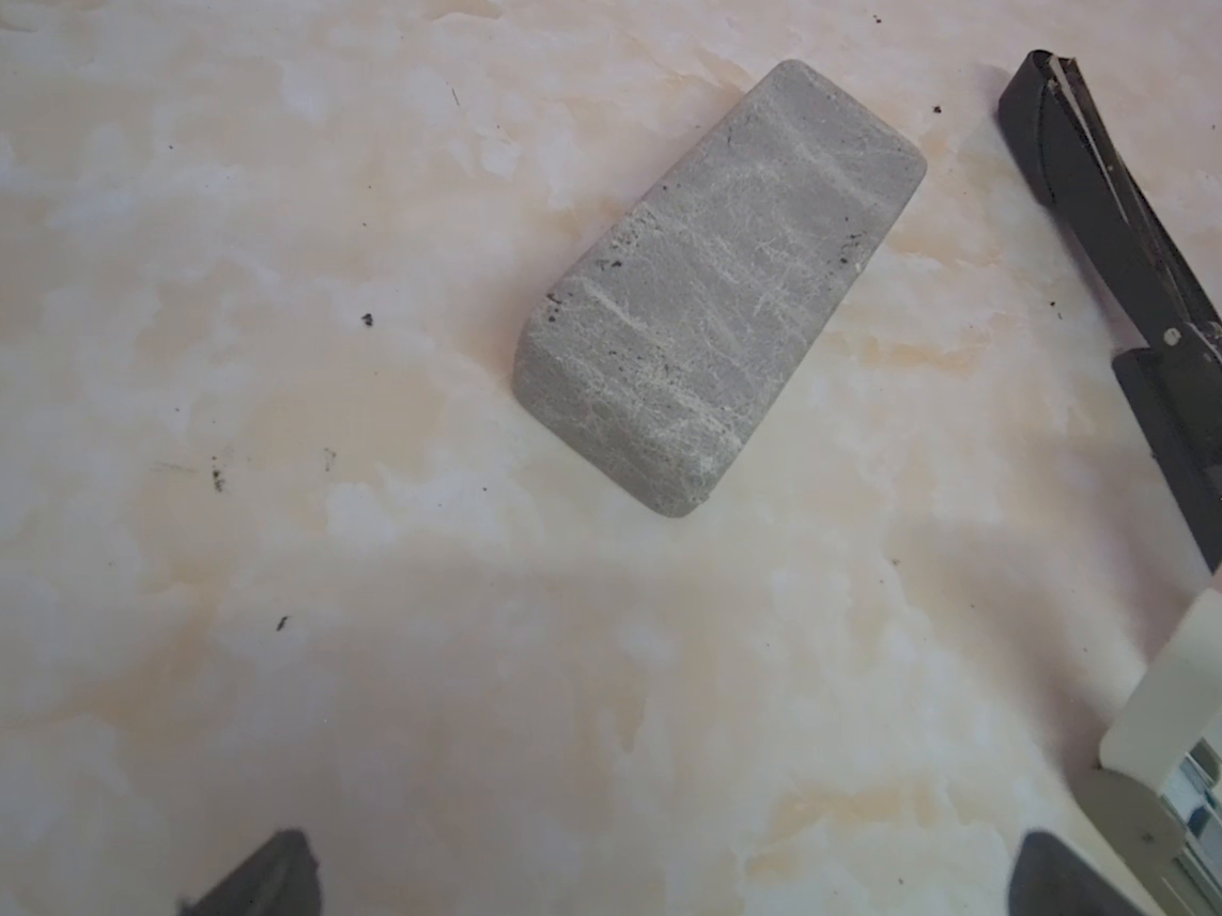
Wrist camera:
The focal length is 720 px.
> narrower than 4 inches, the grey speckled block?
Yes
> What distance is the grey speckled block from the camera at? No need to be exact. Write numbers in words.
Eight inches
